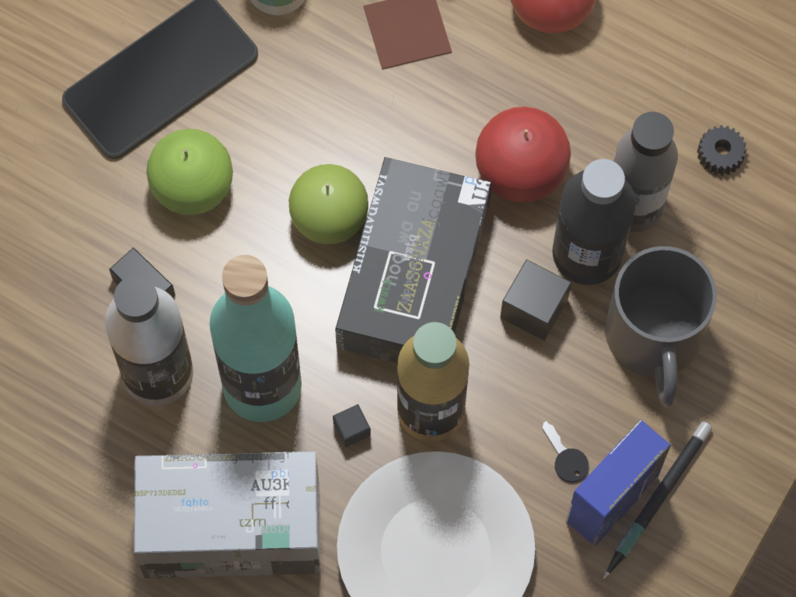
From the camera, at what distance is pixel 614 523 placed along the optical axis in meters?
1.715

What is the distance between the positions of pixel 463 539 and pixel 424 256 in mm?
215

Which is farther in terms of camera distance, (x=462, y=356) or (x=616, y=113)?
(x=616, y=113)

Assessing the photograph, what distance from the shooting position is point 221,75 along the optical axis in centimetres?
184.2

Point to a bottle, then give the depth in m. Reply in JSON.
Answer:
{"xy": [432, 383], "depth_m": 1.635}

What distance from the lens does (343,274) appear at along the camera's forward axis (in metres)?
1.793

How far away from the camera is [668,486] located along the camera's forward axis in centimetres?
172.5

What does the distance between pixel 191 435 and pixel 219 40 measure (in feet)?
1.072

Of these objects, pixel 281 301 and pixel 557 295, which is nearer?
pixel 281 301

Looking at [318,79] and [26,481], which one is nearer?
[26,481]

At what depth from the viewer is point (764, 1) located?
1876 mm

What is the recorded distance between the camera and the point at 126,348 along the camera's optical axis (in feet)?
5.395

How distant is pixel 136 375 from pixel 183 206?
0.152 meters

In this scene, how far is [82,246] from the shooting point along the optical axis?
180.0 centimetres

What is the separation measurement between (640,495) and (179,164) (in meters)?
0.427

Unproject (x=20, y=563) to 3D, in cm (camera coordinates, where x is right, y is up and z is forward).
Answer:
(-27.8, -19.6, 171.3)

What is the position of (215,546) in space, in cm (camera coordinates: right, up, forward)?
(-12.9, -17.5, 163.8)

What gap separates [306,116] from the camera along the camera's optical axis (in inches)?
72.42
